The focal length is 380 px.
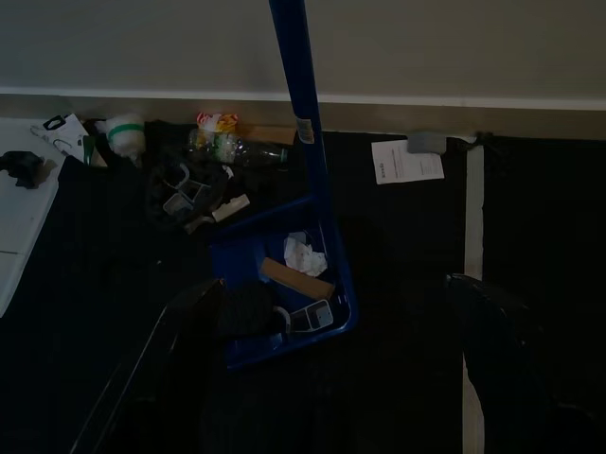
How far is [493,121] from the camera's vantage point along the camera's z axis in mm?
707

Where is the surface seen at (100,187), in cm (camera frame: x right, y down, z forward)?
(-44.2, -8.4, 84.5)

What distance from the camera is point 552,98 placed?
646mm

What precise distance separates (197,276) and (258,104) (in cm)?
36.0

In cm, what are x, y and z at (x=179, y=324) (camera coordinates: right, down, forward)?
(-2.5, 2.1, 7.9)

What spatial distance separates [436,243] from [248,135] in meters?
0.436

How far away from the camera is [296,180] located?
77.6 centimetres

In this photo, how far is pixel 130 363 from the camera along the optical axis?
0.235 ft

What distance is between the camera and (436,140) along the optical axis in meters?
0.746

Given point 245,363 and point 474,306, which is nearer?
point 474,306

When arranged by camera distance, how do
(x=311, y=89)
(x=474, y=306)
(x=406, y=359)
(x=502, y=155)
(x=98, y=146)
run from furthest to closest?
1. (x=98, y=146)
2. (x=502, y=155)
3. (x=406, y=359)
4. (x=311, y=89)
5. (x=474, y=306)

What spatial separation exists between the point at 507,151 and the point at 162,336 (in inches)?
31.34

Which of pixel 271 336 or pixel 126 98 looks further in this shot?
pixel 126 98

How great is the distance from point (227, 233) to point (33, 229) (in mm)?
466

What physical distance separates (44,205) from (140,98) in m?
0.329

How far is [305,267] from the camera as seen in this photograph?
69.5cm

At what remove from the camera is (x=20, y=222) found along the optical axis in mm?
859

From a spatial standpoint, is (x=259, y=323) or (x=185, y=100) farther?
(x=185, y=100)

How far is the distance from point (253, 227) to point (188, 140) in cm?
25.5

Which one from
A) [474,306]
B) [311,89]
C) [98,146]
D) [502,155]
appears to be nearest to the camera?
[474,306]

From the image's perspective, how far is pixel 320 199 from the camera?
1.340 ft

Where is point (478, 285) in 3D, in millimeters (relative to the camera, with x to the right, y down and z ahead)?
(44, 15, 95)

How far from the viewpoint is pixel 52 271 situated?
0.800 m
